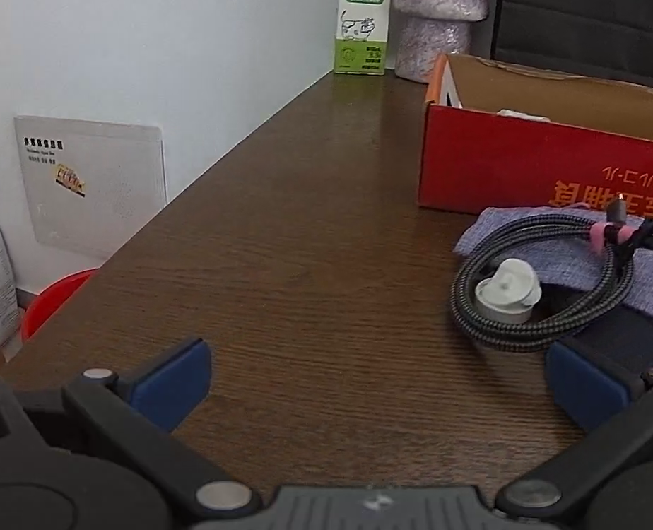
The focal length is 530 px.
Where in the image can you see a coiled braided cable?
(506, 337)

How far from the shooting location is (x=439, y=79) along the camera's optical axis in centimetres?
38.8

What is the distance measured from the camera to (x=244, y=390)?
0.206 metres

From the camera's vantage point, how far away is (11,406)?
0.080m

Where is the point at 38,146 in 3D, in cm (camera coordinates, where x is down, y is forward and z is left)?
(-24.8, 104.8, 65.9)

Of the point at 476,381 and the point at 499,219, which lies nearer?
the point at 476,381

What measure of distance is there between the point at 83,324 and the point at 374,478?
6.00 inches

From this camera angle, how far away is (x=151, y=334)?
232mm

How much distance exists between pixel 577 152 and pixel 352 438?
224mm

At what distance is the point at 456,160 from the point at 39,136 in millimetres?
1040

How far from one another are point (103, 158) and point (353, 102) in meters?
0.659

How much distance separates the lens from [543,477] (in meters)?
0.064

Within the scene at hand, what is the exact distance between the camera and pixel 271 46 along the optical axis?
0.815 meters

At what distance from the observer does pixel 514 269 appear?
24.4cm

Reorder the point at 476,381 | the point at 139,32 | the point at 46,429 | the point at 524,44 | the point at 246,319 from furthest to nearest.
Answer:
the point at 139,32 → the point at 524,44 → the point at 246,319 → the point at 476,381 → the point at 46,429

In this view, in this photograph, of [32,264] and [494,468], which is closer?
[494,468]

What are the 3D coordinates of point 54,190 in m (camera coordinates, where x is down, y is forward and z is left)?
(-0.155, 1.095, 0.632)

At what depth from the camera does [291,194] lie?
1.184 ft
